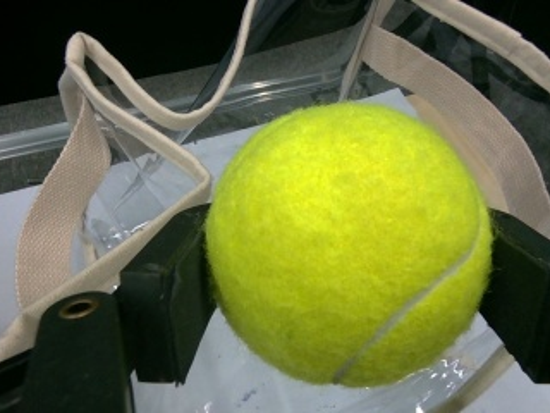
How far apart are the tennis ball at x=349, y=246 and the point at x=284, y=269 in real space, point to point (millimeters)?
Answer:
About 13 millimeters.
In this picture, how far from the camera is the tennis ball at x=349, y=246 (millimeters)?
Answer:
About 65 millimeters.
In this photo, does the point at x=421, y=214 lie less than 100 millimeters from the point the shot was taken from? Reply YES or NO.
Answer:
YES.
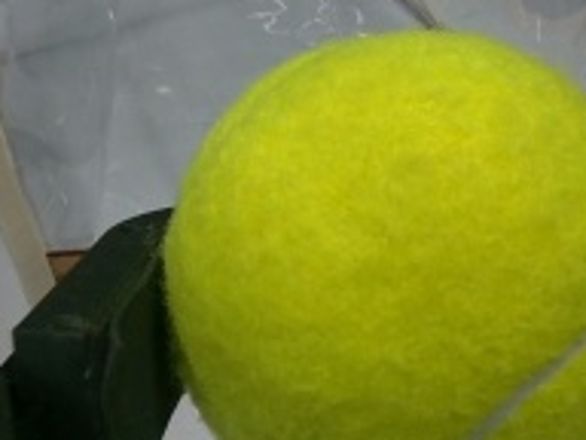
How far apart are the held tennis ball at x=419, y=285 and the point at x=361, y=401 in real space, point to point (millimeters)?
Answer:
About 13 millimeters.
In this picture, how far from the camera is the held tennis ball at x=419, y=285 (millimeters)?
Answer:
About 66 millimeters.
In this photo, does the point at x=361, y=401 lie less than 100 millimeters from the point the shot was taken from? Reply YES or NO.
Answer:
YES.
